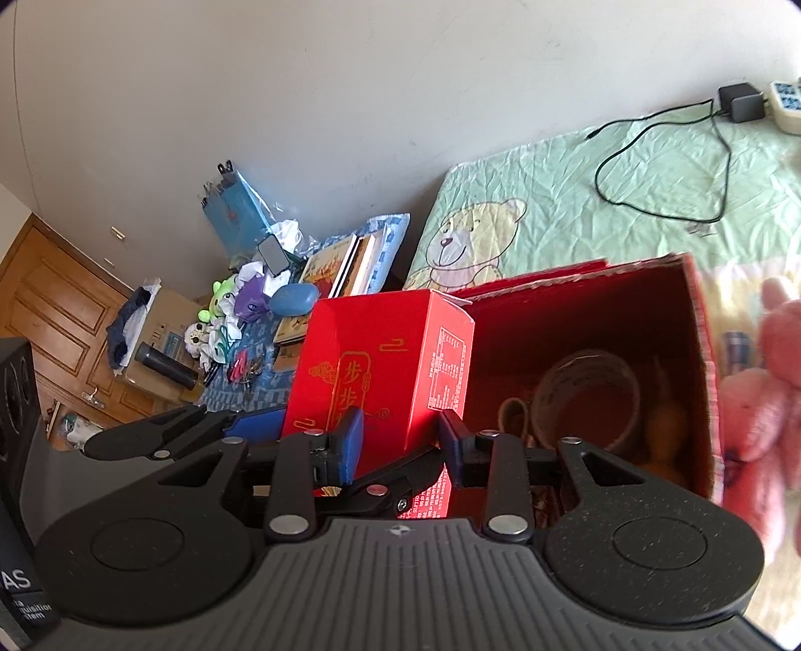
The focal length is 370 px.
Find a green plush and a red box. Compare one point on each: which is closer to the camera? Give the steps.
Green plush: pixel (204, 317), depth: about 79.2 cm
Red box: pixel (393, 353), depth: about 14.1 cm
Compare the depths: 14.1 < 79.2
Closer: red box
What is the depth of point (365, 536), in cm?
5.3
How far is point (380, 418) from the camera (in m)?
0.135
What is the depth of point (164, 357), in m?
0.740
